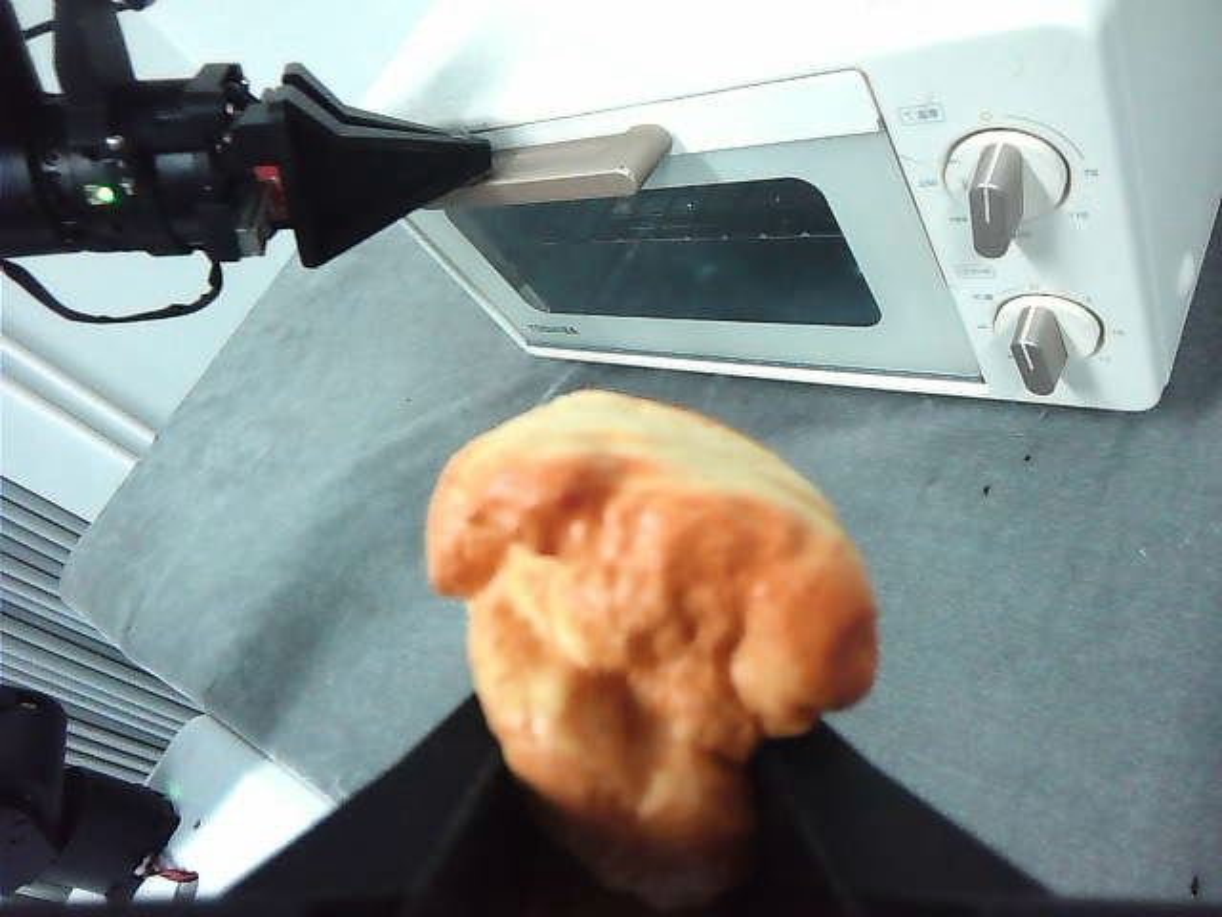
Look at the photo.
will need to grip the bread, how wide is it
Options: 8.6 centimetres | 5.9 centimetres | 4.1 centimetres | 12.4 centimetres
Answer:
4.1 centimetres
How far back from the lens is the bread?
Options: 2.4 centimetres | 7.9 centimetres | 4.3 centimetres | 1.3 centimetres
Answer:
7.9 centimetres
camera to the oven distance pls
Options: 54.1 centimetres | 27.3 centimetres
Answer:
27.3 centimetres
